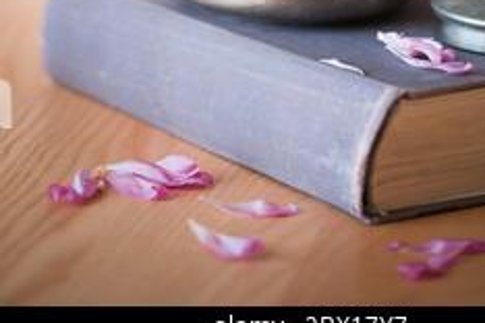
How far from the camera would you say the book spine near [218, 90] is?
(a) 1013 mm
(b) 569 mm
(c) 319 mm
=> (a)
Find the true width of the book spine near [218, 90].
(a) 95 mm
(b) 49 mm
=> (b)
